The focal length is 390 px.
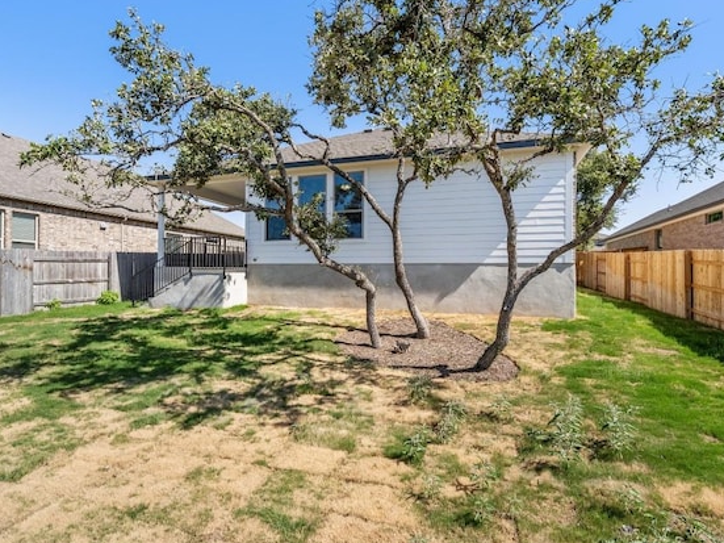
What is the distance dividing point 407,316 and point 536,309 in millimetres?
3162

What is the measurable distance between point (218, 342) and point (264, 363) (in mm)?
1836

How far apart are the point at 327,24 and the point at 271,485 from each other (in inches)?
262

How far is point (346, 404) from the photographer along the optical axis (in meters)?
4.75

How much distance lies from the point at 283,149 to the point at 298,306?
5.91 metres

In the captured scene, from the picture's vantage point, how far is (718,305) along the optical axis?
799 centimetres

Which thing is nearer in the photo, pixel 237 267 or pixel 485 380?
pixel 485 380

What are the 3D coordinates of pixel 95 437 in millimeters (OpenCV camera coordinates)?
(-2681, 1668, 4003)

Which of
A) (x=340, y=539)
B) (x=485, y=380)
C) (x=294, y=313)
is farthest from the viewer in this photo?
(x=294, y=313)

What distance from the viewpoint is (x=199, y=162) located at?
22.5ft

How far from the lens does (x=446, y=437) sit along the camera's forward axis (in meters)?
3.81

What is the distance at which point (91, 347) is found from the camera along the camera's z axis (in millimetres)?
7481

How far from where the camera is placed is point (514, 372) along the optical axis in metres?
5.65

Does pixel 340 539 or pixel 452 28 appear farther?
pixel 452 28

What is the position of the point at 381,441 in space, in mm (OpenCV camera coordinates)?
(194, 1657, 3822)

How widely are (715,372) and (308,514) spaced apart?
6.04m

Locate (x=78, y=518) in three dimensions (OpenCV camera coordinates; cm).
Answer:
(-197, 172, 276)

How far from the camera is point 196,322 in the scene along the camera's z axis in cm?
967

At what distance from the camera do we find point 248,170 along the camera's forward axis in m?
7.20

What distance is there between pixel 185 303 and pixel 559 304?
1043cm

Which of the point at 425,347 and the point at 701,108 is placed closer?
the point at 701,108

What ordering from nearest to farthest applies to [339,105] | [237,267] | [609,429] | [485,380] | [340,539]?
[340,539] < [609,429] < [485,380] < [339,105] < [237,267]

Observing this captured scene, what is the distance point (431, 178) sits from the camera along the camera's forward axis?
4.66 m
